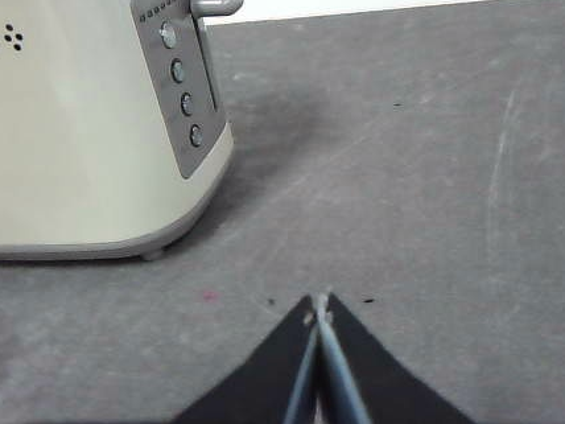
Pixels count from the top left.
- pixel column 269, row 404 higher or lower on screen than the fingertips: lower
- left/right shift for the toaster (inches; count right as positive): -5.2
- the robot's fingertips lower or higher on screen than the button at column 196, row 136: lower
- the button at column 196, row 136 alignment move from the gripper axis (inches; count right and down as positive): -3.0, 1.1
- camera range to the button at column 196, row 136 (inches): 14.4
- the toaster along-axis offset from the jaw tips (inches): 7.7
